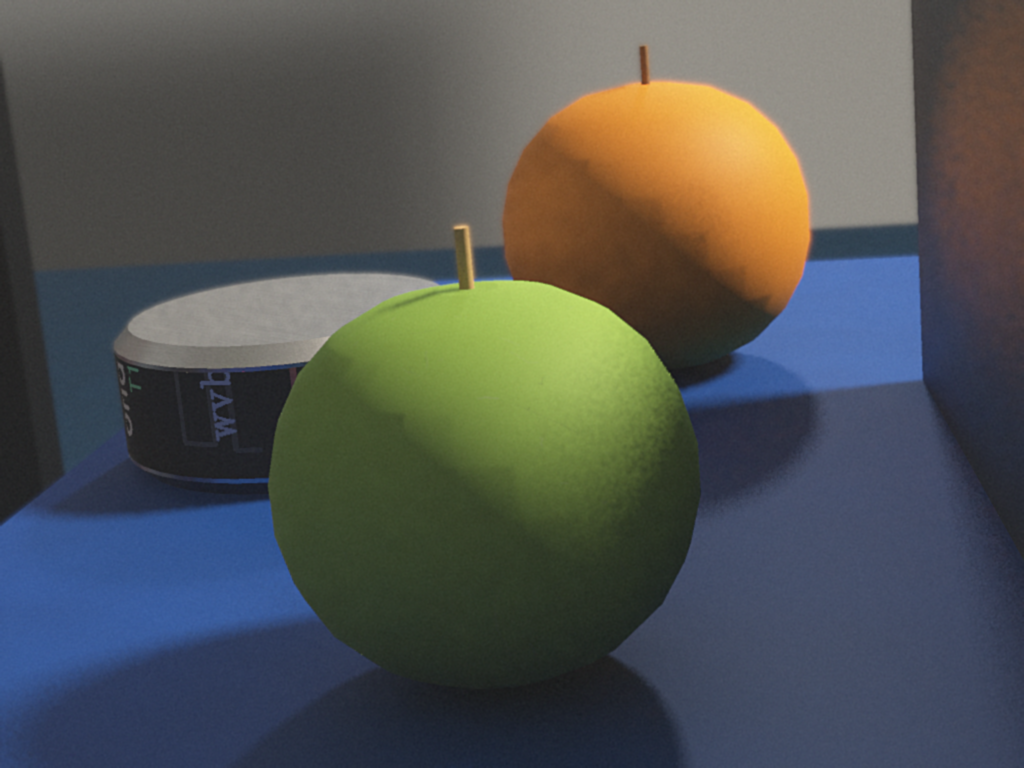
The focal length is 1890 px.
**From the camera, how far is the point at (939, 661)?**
Close to 12.2 inches.

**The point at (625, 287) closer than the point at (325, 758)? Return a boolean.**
False

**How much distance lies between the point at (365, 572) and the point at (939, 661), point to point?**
Somewhere around 3.8 inches.

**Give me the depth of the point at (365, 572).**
11.3 inches.

